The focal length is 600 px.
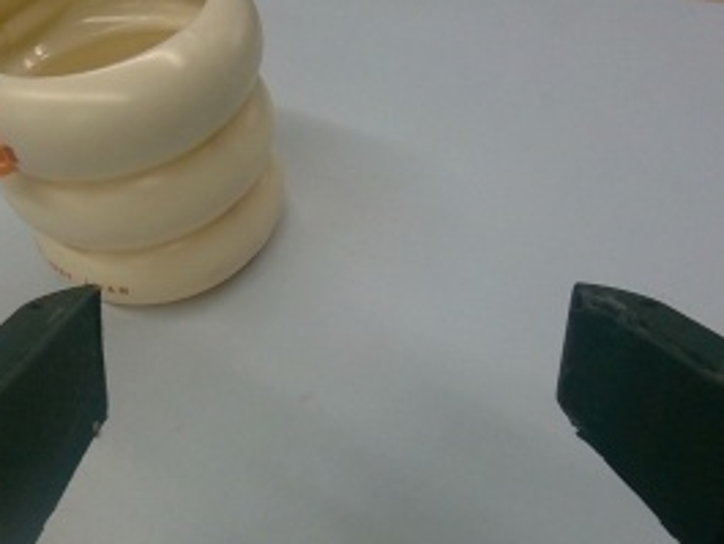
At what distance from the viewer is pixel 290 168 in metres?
0.270

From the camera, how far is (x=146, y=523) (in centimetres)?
17.3

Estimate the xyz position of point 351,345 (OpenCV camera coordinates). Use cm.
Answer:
(-0.4, 2.6, 21.3)

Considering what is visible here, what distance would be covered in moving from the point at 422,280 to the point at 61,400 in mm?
168

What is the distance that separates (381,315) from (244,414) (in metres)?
0.061

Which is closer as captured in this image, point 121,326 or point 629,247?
point 121,326

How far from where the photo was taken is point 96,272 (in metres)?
0.198

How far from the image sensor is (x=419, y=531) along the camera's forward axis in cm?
17.4

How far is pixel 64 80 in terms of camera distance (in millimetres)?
147

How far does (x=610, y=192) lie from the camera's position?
0.258 meters

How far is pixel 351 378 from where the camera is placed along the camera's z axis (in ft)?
0.671

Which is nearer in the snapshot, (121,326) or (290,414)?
(290,414)

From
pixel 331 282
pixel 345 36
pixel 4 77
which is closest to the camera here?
pixel 4 77

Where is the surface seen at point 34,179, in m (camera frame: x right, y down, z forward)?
(-0.099, -0.028, 0.167)

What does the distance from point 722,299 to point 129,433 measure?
0.689 ft

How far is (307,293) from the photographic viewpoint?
227 millimetres

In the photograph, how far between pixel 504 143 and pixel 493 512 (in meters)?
0.164

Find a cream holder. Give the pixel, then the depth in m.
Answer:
[124, 132], 0.154 m
